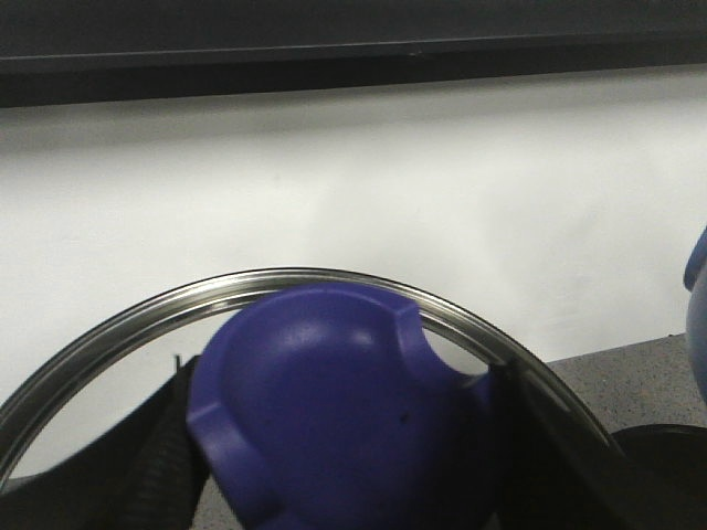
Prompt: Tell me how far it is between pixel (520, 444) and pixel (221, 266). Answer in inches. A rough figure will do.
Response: 12 inches

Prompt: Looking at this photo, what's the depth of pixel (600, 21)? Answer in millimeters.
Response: 290 millimeters

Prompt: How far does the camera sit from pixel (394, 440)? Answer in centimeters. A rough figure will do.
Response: 10 centimeters

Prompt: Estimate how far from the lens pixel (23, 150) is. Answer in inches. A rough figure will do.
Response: 11 inches

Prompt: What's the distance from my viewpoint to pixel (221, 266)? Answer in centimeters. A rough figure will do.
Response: 36 centimeters

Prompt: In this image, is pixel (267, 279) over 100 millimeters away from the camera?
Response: Yes

